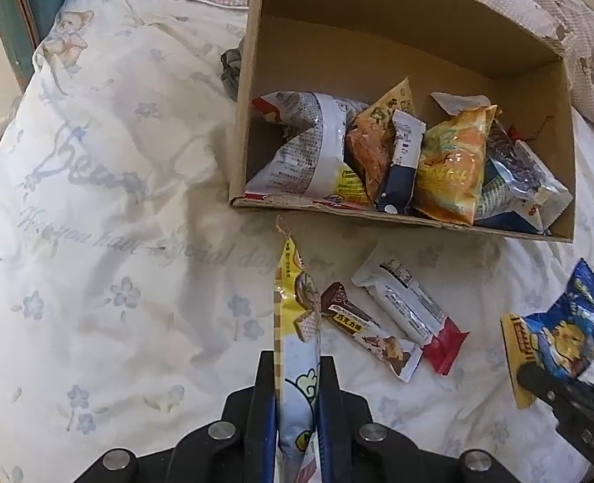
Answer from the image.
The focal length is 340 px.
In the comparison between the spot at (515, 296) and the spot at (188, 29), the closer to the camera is the spot at (515, 296).
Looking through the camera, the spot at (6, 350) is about 168 mm away.
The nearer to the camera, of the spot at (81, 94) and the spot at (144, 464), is the spot at (144, 464).
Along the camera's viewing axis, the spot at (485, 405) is 224 mm out.
